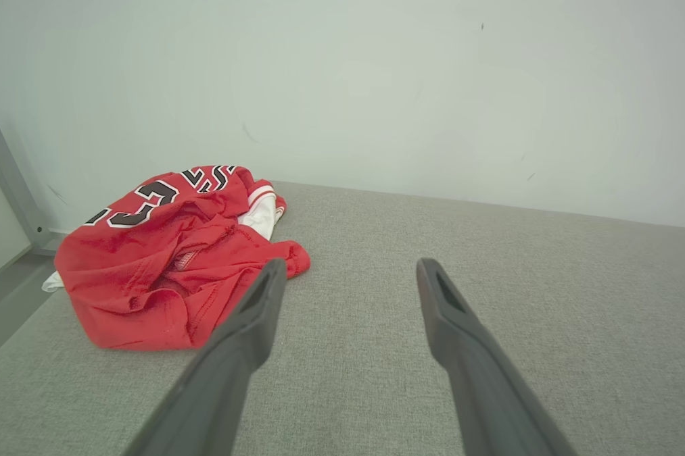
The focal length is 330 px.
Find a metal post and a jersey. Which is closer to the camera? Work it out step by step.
Metal post: pixel (3, 175), depth ≈ 65.0 cm
Jersey: pixel (173, 269), depth ≈ 30.6 cm
Depths: 30.6 < 65.0
Closer to the camera: jersey
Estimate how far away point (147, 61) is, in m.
0.57
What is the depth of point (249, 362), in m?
0.08
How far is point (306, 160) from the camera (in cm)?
65.9
